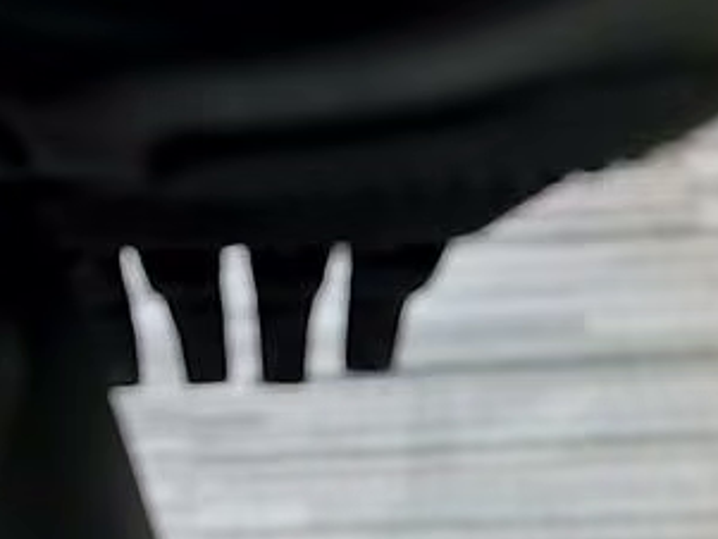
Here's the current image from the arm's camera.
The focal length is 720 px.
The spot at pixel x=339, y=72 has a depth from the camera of 5 centimetres.
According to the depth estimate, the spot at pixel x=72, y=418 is 6 centimetres from the camera.
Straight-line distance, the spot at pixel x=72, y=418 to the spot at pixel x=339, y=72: 4 centimetres.
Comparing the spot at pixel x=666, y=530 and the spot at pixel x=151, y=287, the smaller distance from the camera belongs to the spot at pixel x=151, y=287.
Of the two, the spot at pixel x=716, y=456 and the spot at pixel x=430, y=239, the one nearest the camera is the spot at pixel x=430, y=239.
